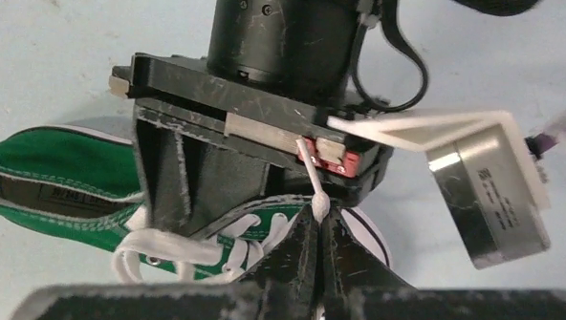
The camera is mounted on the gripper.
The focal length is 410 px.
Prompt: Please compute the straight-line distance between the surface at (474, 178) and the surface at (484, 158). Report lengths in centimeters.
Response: About 0.7 centimeters.

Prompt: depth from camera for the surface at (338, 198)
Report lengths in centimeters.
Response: About 14.2 centimeters.

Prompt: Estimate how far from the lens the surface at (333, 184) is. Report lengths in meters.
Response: About 0.144 meters.

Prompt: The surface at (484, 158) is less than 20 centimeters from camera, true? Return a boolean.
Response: True

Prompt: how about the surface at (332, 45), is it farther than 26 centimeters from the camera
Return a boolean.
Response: False

